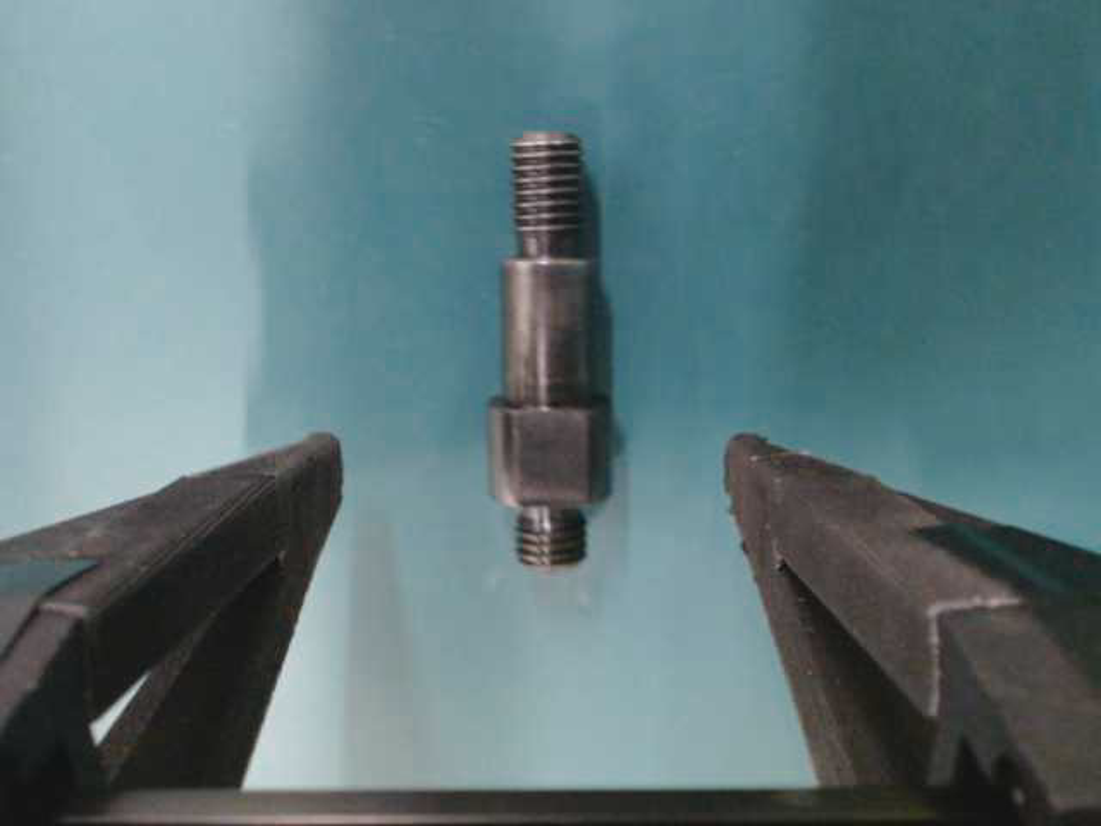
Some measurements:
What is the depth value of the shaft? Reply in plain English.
Close to 0.144 metres.

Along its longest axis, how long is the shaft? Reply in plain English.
Somewhere around 0.057 metres.

